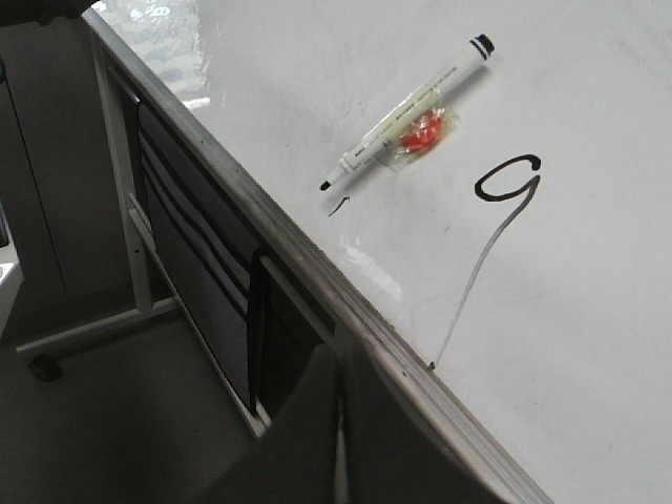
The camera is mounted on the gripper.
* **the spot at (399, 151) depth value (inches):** 13.2
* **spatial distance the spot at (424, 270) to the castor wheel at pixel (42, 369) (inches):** 46.4
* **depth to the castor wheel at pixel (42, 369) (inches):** 46.7
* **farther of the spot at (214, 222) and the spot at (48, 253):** spot at (48, 253)
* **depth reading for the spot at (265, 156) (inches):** 16.4
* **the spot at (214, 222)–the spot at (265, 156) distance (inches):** 7.6
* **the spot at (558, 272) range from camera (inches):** 10.3
